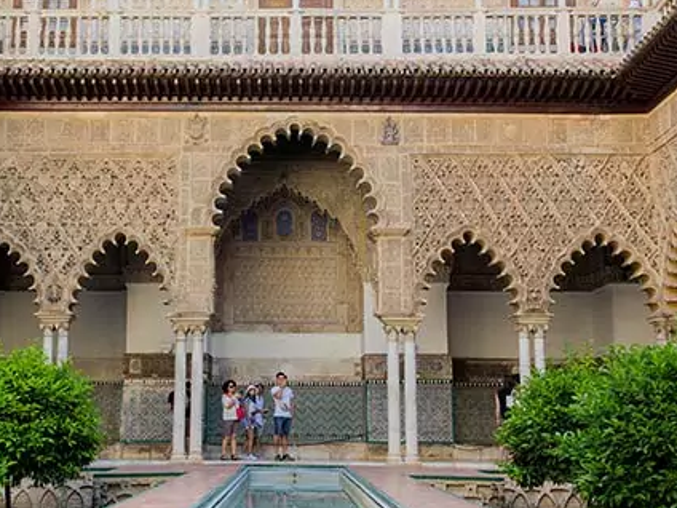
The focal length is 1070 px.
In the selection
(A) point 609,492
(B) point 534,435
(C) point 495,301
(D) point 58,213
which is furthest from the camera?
(C) point 495,301

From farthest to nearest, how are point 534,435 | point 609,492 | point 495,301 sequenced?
point 495,301, point 534,435, point 609,492

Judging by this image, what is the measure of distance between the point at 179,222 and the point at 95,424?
12.4 ft

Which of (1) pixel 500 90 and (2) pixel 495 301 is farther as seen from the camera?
(2) pixel 495 301

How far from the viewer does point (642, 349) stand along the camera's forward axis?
295 inches

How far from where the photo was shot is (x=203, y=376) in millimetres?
14591

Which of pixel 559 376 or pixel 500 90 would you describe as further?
pixel 500 90

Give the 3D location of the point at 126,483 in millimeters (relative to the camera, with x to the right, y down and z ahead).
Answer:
(-2261, 2446, 11478)

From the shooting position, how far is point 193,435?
13174 mm

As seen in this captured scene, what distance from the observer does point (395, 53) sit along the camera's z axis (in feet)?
43.9

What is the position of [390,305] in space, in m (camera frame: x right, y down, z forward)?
(0.63, 0.63, 13.03)

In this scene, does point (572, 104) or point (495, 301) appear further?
point (495, 301)

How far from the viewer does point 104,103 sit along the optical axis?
1315 cm

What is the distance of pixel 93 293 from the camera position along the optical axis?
1605cm

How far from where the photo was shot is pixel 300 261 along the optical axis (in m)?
15.9

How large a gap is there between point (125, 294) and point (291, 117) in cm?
440

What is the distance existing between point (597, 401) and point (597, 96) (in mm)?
6709

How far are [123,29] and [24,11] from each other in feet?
4.10

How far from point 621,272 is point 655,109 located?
3.27m

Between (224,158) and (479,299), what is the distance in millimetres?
4976

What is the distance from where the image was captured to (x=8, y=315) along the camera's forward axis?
634 inches

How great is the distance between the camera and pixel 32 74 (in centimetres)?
1268

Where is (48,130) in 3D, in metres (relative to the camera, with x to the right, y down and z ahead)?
(-3.58, -1.53, 13.17)
